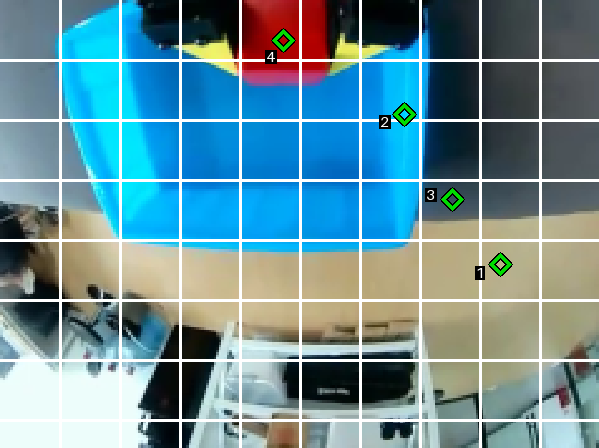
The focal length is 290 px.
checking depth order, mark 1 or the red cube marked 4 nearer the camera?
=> the red cube marked 4
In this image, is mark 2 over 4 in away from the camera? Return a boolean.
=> true
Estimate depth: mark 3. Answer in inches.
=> 9.5 in
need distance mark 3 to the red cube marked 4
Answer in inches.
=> 8.7 in
